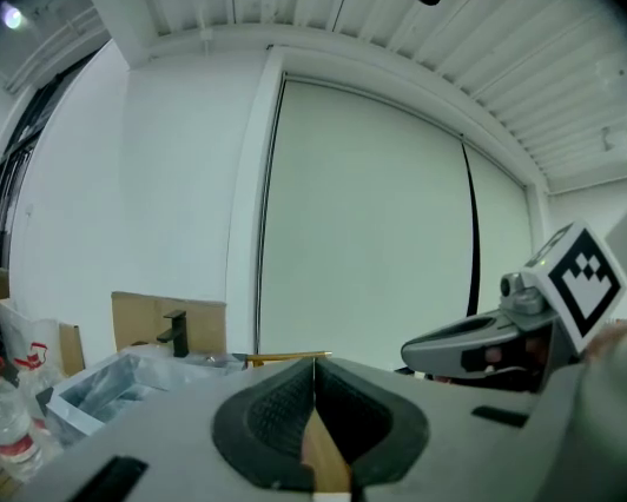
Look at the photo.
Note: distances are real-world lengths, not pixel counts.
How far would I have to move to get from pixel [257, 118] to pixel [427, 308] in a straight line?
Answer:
1542 mm
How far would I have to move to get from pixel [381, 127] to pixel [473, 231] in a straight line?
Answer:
1181 mm
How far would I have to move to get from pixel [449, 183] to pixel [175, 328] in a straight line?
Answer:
2004 mm
